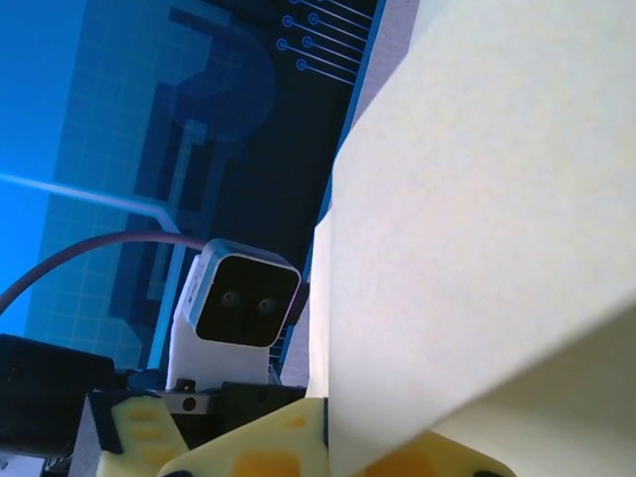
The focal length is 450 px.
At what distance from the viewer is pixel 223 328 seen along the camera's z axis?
0.200 meters

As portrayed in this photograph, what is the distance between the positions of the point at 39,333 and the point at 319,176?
1.674 feet

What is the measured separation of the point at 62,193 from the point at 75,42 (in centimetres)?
21.5

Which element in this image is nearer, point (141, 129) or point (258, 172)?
point (141, 129)

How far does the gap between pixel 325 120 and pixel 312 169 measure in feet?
0.278

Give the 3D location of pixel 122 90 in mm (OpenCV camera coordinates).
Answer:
(-289, -219, 672)

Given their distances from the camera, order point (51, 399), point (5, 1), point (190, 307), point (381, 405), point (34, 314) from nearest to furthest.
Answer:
point (381, 405)
point (190, 307)
point (51, 399)
point (5, 1)
point (34, 314)

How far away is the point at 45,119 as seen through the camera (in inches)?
25.40

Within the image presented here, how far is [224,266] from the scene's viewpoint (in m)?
0.192

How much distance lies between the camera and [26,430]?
210 millimetres

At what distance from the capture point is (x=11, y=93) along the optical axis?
627 millimetres

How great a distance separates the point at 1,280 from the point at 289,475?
74.5 centimetres

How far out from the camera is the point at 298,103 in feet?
2.441

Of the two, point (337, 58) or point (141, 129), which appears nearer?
point (141, 129)

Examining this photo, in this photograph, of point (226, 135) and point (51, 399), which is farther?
point (226, 135)

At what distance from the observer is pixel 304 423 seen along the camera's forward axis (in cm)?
7.6

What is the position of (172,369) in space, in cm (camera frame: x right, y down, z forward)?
(-6.6, 5.9, 20.1)

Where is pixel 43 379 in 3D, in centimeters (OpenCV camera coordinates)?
(-13.7, 7.1, 22.1)

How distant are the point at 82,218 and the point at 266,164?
295mm

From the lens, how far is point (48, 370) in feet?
0.740

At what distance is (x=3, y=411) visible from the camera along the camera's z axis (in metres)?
0.207

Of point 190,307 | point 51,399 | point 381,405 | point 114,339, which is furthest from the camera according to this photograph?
point 114,339

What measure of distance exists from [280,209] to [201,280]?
57.5 cm
